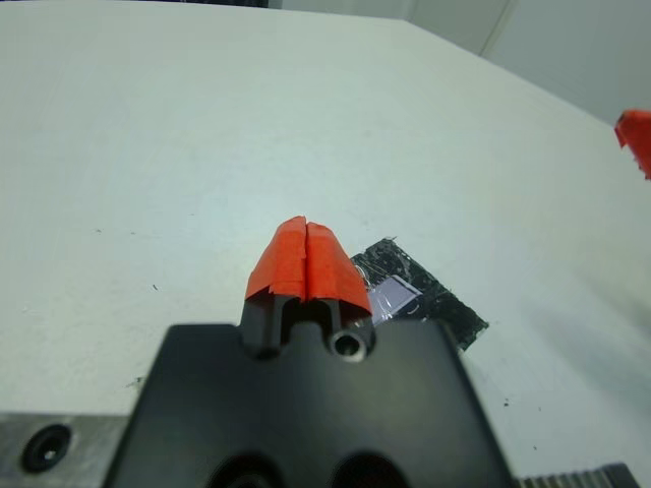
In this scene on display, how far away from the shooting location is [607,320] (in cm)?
19.9

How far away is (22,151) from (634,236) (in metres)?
0.523

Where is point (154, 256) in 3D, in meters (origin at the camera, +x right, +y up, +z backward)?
(-0.081, 0.000, -0.161)

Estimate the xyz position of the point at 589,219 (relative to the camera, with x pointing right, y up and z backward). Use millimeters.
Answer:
(281, 38, -300)

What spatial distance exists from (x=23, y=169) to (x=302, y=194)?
0.176 m

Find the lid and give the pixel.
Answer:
[392,296]

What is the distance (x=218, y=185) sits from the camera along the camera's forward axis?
21.3 cm

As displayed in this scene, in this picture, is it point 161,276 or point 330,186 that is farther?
point 330,186

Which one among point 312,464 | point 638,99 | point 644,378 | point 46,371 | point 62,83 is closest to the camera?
point 312,464

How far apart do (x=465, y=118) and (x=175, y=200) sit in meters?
0.421

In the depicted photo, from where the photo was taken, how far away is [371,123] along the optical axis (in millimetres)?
349

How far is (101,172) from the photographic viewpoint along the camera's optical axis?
0.198m

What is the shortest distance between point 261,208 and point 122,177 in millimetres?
92

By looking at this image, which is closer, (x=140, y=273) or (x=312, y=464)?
(x=312, y=464)

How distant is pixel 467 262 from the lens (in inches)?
8.31

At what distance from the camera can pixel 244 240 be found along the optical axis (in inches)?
7.16

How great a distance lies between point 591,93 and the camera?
0.593 metres

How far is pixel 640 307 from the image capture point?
0.216m
